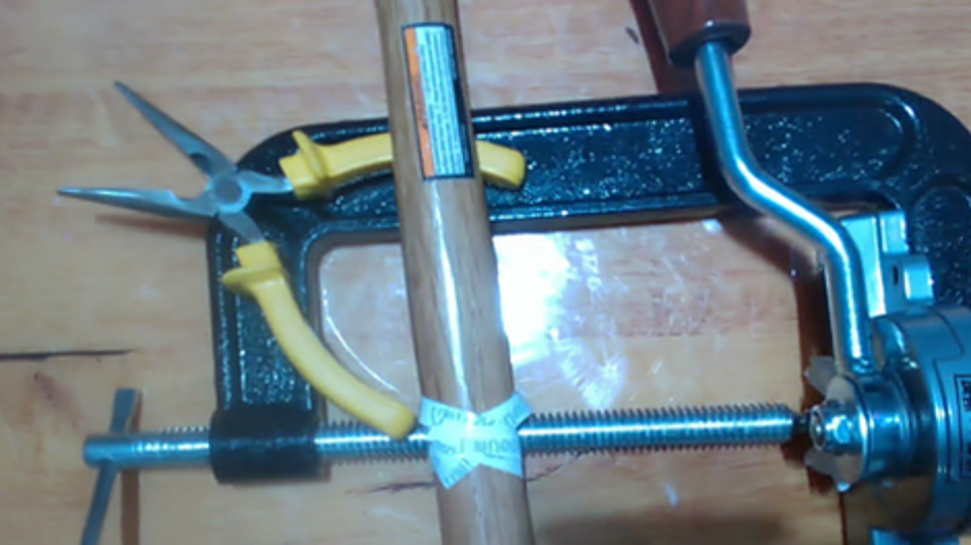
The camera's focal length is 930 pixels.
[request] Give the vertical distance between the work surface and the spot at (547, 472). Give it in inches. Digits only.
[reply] 0.0
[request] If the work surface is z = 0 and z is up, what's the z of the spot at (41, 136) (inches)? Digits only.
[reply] 0.0
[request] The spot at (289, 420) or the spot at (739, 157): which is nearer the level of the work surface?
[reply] spot at (289, 420)
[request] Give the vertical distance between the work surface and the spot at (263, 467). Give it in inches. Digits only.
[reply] 0.9
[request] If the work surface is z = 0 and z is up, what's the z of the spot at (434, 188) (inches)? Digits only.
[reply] 1.9
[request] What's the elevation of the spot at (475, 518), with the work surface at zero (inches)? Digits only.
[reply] 1.8
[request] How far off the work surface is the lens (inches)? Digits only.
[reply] 14.4
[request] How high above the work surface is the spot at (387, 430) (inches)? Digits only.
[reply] 1.3
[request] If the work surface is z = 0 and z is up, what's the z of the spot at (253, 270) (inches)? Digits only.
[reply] 1.7
